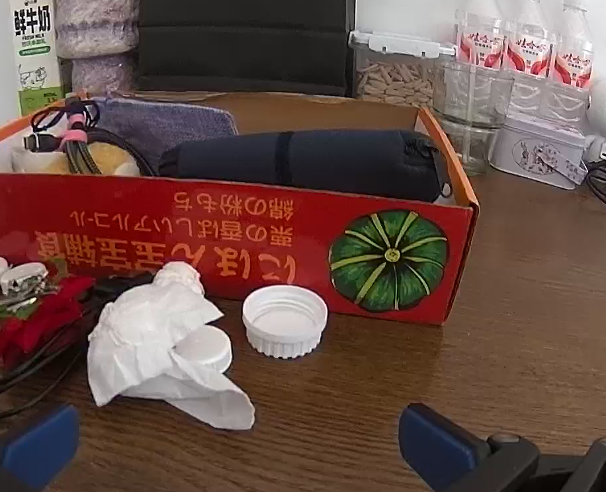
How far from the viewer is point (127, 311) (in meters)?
0.20

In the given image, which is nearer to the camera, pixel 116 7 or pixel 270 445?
pixel 270 445

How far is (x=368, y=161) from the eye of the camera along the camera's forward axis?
0.704 feet

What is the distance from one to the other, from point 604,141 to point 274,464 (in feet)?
1.97

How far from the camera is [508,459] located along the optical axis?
0.258ft

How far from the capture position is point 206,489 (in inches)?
6.42

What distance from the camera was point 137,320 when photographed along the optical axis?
0.640 feet

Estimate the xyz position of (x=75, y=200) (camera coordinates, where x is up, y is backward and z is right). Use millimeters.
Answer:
(27, -244, -121)

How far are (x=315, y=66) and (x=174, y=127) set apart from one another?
0.899ft

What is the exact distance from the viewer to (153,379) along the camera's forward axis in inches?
7.39

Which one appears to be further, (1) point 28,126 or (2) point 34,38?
(2) point 34,38

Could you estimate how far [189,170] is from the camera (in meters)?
0.23

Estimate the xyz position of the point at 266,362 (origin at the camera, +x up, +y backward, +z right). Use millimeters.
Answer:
(-55, -229, -17)

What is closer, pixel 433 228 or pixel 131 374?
pixel 131 374

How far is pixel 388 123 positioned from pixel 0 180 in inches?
12.67

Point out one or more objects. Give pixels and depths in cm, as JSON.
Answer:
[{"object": "red artificial flower", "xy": [35, 335], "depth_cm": 18.9}, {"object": "tin", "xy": [538, 153], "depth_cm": 49.9}, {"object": "red cardboard box", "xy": [200, 243], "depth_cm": 25.0}]

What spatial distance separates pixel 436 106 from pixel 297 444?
1.375 feet

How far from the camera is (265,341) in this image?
8.98 inches
